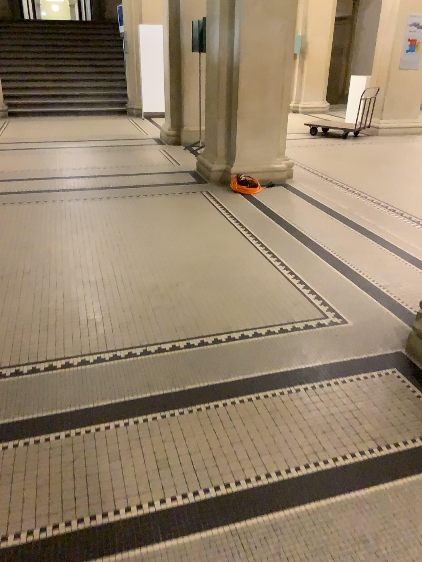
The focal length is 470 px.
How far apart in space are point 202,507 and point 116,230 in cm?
294

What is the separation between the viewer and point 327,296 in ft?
10.2

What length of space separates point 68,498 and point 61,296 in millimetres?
1603

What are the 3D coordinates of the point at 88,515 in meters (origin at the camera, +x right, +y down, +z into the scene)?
(-0.42, 0.83, 1.61)

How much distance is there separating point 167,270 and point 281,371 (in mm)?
1389

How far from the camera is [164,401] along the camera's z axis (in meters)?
2.13

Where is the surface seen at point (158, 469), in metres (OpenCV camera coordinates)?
(-0.20, 0.75, 1.79)

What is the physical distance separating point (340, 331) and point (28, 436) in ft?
5.67

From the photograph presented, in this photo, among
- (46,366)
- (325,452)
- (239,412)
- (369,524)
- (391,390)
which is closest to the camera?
(369,524)

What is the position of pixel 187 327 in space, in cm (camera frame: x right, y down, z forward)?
(-14, 31, 274)

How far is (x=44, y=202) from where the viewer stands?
16.2 feet

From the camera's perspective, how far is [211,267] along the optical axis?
3496 mm

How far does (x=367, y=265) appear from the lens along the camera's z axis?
140 inches

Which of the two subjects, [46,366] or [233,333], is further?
[233,333]

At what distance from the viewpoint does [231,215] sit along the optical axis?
15.2ft

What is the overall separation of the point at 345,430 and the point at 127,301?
1.59 meters

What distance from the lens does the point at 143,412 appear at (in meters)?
2.07

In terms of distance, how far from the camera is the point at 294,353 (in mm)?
2512

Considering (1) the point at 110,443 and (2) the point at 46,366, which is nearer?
(1) the point at 110,443

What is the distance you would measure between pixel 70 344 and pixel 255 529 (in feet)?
4.66

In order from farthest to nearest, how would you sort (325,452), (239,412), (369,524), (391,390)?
(391,390)
(239,412)
(325,452)
(369,524)

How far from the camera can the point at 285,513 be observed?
5.33ft
